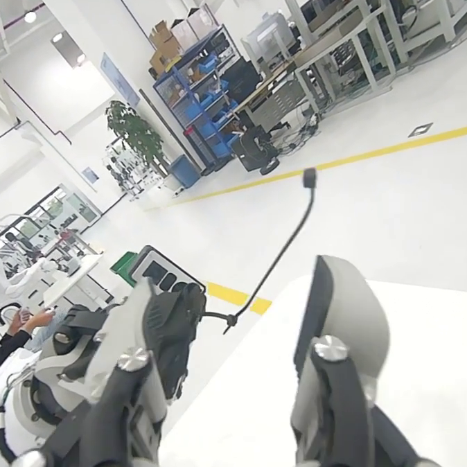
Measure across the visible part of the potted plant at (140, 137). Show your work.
Actual size ≈ 121.7 cm
Edge pixels: (108, 106), (165, 160)
Size in the image = √((165 − 108)² + (160 − 106)²) = 79 px
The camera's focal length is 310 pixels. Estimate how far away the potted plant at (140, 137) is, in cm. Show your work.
Distance = focal length × actual size / size in the image = 310 × 121.7 / 79 = 477.6 cm
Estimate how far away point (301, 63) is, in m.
3.469
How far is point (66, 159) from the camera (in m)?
5.801
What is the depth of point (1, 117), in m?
5.505
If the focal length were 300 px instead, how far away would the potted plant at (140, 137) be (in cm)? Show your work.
Distance = focal length × actual size / size in the image = 300 × 121.7 / 79 = 462.2 cm
